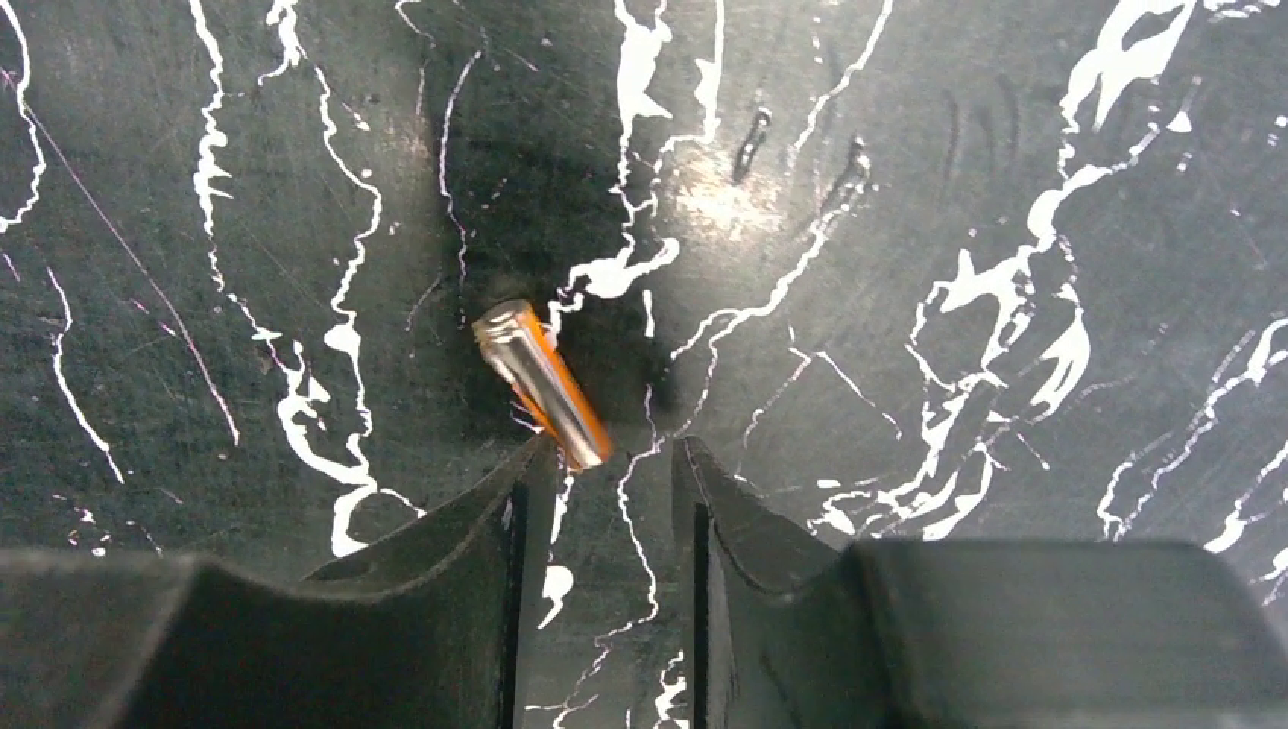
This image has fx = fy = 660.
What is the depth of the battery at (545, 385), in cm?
13.2
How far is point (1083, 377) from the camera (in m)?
0.167
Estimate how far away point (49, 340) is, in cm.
12.9
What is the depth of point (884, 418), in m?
0.167
